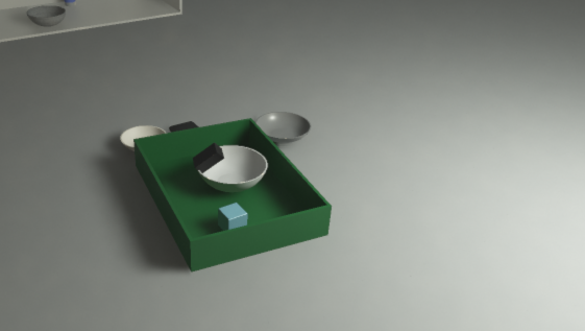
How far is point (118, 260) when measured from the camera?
1136 millimetres

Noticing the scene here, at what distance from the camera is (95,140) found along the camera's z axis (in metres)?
1.505

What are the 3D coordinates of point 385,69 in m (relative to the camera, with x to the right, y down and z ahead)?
(0.306, -0.318, 2.016)

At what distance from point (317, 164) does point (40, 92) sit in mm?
851

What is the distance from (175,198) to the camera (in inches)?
51.72

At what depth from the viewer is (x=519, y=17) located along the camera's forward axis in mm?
2578

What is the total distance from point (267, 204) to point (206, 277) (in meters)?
0.263

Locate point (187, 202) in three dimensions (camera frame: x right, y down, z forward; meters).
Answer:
(-0.232, 0.080, 1.307)

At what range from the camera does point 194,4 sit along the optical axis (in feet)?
8.078

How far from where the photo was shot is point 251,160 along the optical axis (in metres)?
1.413

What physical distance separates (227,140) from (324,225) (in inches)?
15.63

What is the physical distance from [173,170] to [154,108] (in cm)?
33.6

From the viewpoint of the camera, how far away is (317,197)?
49.08 inches

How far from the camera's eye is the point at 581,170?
154.7 cm

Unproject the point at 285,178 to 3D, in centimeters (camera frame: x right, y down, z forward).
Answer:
(-1.7, 2.9, 137.3)

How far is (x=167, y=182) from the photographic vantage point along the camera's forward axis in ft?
4.481
